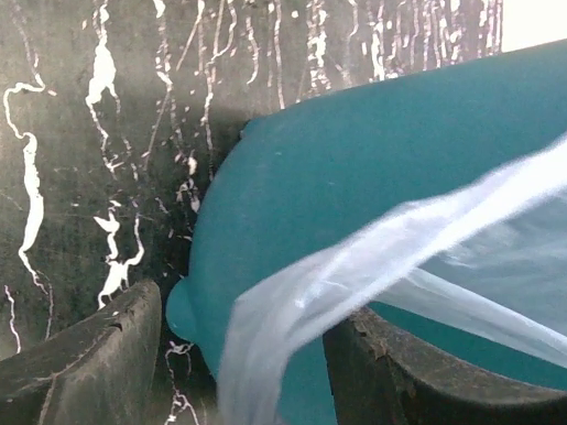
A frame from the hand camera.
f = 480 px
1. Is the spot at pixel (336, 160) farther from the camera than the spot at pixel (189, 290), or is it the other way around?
The spot at pixel (189, 290)
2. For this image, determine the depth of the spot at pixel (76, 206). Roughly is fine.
Approximately 21 cm
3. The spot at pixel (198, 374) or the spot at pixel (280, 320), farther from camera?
The spot at pixel (198, 374)
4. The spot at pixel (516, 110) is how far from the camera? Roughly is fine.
Approximately 16 cm
